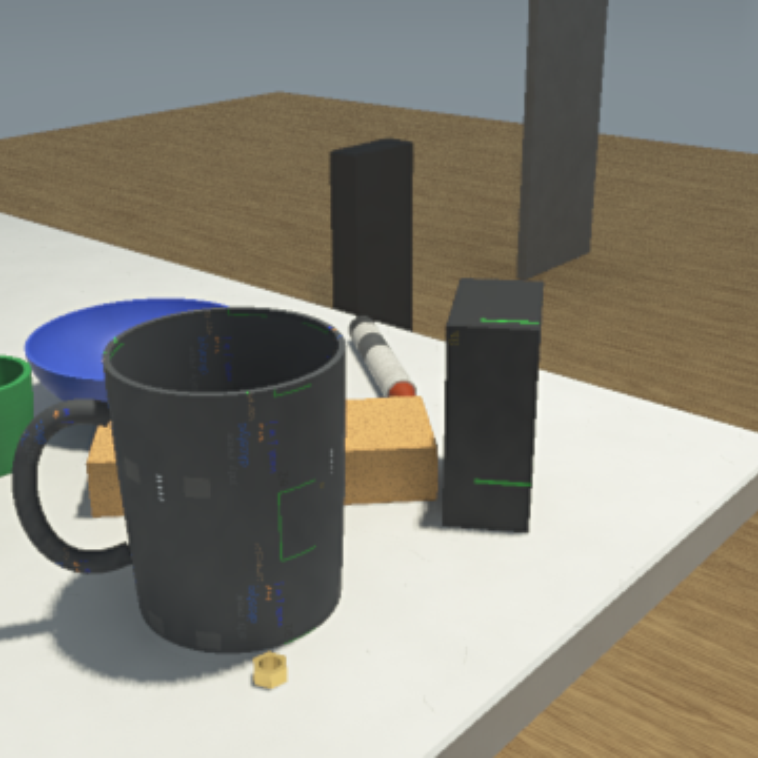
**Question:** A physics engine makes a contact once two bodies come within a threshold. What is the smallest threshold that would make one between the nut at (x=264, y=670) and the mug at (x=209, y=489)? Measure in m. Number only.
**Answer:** 0.01

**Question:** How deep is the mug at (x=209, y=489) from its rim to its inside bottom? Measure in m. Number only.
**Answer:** 0.11

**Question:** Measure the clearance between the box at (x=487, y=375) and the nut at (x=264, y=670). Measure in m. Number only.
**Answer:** 0.13

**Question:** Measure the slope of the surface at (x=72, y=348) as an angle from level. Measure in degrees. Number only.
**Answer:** 54

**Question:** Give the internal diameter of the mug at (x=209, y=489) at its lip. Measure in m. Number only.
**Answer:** 0.09

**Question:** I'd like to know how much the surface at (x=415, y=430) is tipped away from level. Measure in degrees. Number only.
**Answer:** 0

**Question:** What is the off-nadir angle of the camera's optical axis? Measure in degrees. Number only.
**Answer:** 67

